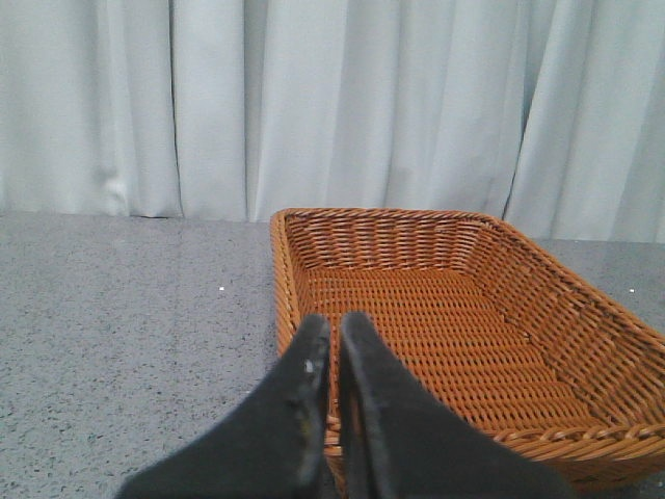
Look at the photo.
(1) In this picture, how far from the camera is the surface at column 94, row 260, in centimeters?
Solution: Its depth is about 52.0cm.
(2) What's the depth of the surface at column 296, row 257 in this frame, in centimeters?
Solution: 48.7cm.
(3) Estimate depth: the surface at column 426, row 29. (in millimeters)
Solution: Roughly 625mm from the viewpoint.
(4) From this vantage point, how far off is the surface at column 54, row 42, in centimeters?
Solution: Depth: 57.0cm.
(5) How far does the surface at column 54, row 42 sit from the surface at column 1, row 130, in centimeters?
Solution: About 12.4cm apart.
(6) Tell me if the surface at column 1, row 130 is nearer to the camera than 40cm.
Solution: no
